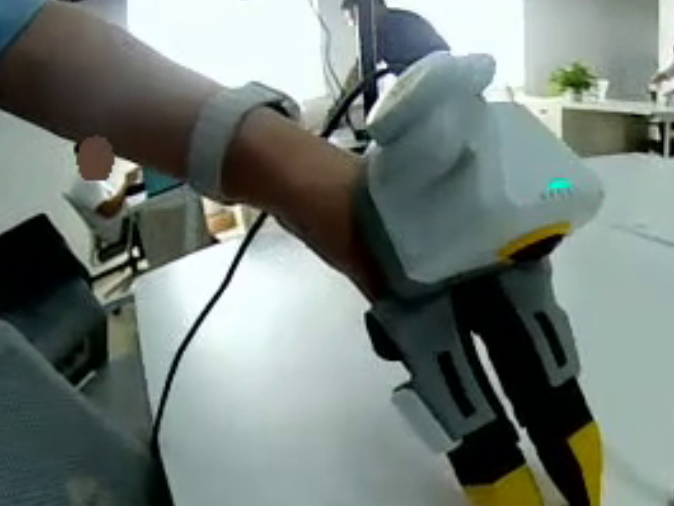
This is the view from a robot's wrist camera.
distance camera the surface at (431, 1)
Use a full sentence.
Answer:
Seen from the camera, the surface at (431, 1) lies at a depth of 441.2cm.
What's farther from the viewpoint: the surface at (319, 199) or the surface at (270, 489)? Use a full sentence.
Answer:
Of the two, the surface at (319, 199) and the surface at (270, 489), the farther is the surface at (270, 489).
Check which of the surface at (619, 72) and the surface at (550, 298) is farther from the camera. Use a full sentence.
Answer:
Measured from the camera, the farther of the surface at (619, 72) and the surface at (550, 298) is the surface at (619, 72).
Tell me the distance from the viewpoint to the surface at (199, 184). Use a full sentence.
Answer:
Looking through the camera, the surface at (199, 184) is about 25.1cm away.
